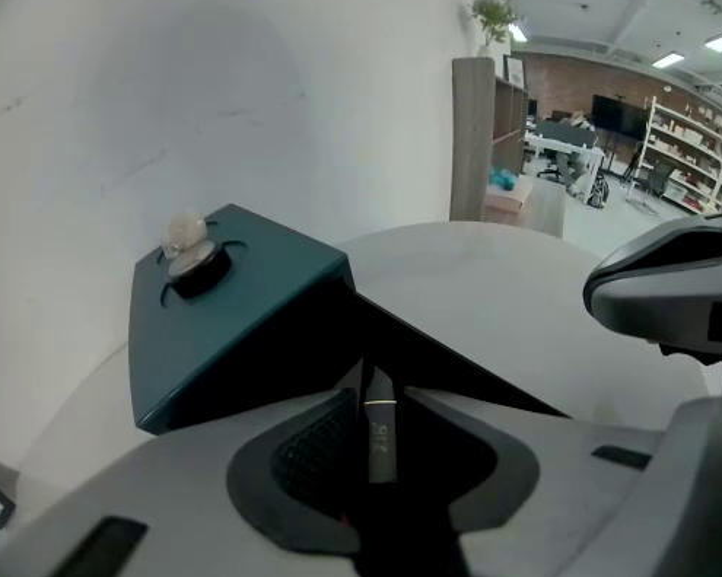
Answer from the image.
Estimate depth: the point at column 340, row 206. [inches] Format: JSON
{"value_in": 16.1}
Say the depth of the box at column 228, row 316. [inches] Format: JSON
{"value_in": 4.4}
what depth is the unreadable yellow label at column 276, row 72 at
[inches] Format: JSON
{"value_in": null}
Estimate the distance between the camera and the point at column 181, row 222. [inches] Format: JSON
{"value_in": 6.7}
